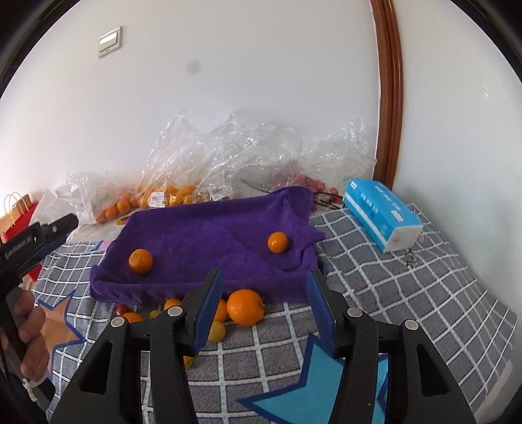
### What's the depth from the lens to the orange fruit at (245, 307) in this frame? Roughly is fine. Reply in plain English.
The orange fruit at (245, 307) has a depth from the camera of 8 inches.

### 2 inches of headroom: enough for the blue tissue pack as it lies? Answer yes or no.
No

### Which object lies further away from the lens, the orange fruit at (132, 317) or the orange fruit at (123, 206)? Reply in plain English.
Of the orange fruit at (132, 317) and the orange fruit at (123, 206), the more distant from the viewpoint is the orange fruit at (123, 206).

